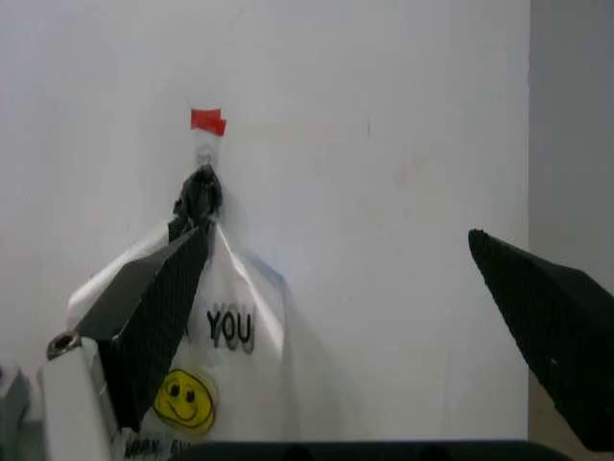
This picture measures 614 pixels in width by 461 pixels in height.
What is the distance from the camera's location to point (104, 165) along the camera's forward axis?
1.700 ft

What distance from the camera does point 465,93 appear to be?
0.486 metres

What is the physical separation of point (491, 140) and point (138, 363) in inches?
21.13

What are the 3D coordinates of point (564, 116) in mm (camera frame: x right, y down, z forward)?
(398, -133, 475)

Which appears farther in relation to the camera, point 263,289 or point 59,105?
point 59,105

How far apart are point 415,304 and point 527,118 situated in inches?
10.91

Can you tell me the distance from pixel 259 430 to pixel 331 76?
0.406m

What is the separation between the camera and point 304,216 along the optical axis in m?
0.491

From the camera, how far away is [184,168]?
1.667ft

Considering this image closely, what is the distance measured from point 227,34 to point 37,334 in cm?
48.8

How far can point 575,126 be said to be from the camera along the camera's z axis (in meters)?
0.474

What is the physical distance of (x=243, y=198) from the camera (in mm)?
499

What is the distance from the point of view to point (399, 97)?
0.491 metres

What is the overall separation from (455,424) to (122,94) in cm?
66.1

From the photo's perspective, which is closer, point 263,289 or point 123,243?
point 263,289

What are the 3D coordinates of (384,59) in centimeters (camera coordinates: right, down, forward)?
(12.6, -20.6, 49.6)

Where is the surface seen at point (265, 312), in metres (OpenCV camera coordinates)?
(-0.053, 0.080, 0.416)

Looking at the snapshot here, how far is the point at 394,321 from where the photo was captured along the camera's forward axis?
47.4 cm

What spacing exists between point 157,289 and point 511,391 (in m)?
0.534

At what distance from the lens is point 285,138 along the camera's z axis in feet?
1.639
